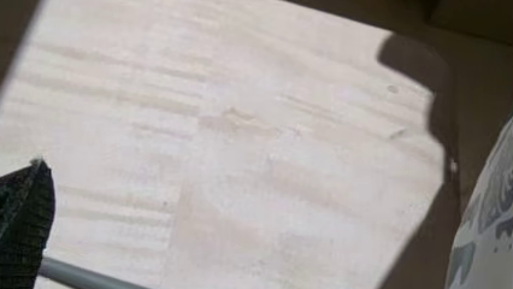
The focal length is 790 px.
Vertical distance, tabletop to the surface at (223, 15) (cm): 0.0
